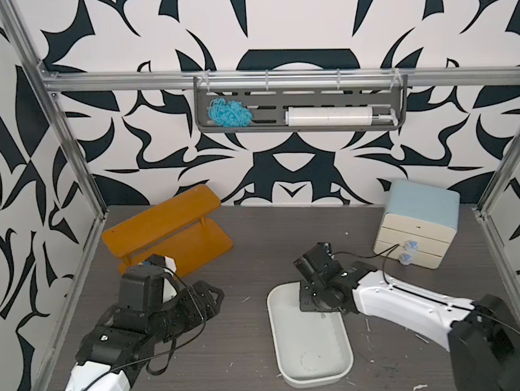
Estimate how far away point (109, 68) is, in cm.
94.0
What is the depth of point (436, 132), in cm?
107.3
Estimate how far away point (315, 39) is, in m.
0.890
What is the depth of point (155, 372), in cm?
62.2
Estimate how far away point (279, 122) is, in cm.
95.8
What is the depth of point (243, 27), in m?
0.868
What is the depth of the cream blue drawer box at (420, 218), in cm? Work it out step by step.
Opposite edges: (411, 254), (430, 183)
Physical size ≈ 19.5 cm
Size in pixels = sqrt((430 - 411)^2 + (254 - 183)^2) = 73 px
Focal length ≈ 410 px
Distance from the camera = focal length * physical size / size in pixels = 410 * 19.5 / 73 = 109.5 cm
